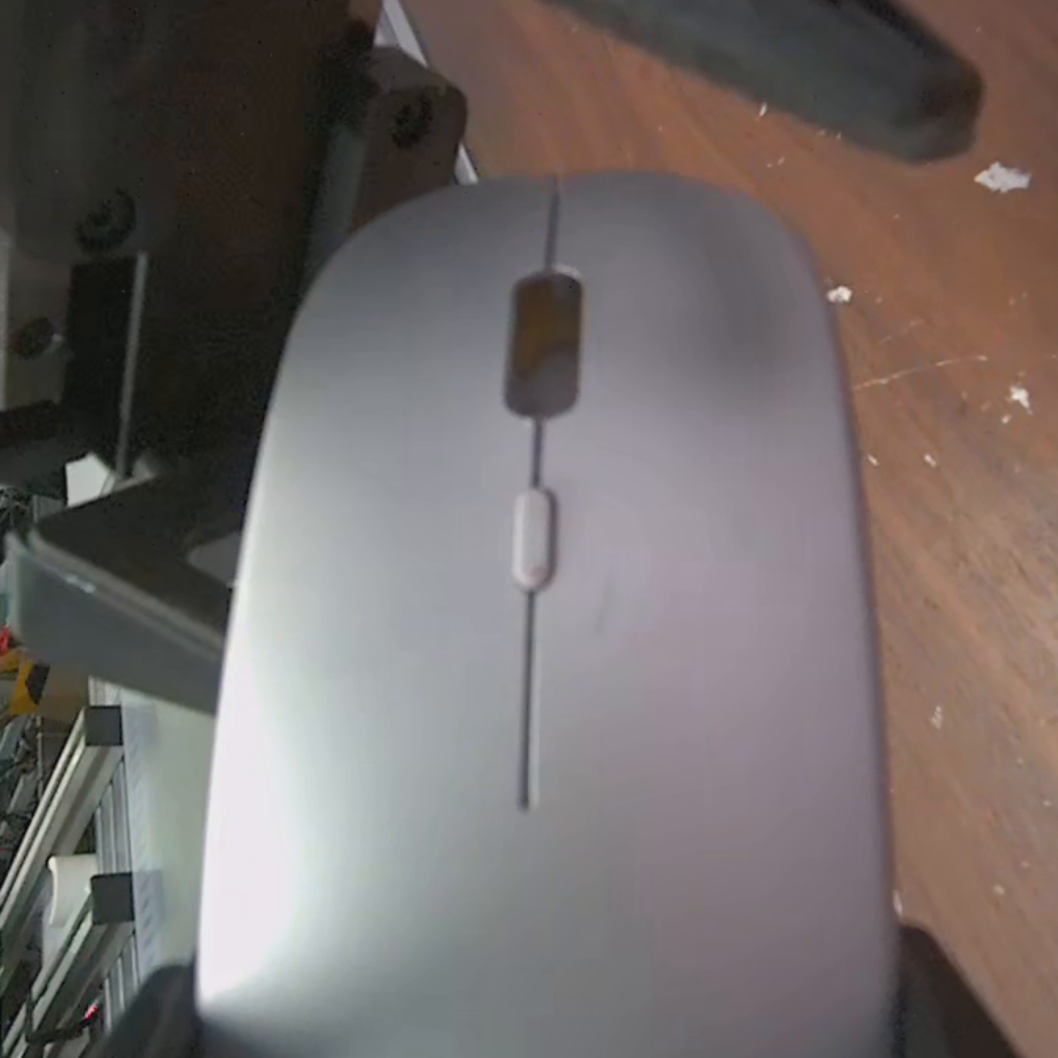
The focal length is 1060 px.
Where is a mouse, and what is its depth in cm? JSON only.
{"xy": [541, 966], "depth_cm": 7.8}
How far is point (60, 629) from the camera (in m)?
0.13
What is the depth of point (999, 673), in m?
0.22
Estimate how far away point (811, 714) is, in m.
0.08
